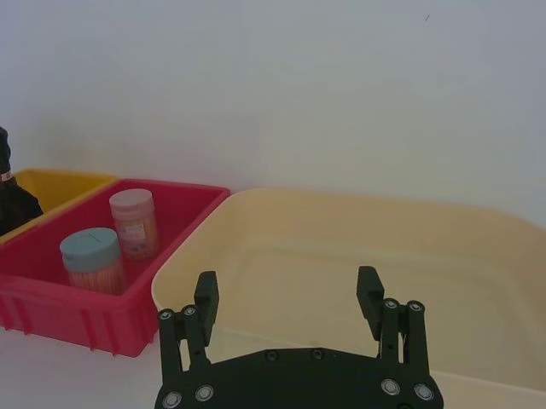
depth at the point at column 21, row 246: 34.8 centimeters
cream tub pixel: column 341, row 231
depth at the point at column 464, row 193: 39.7 centimeters
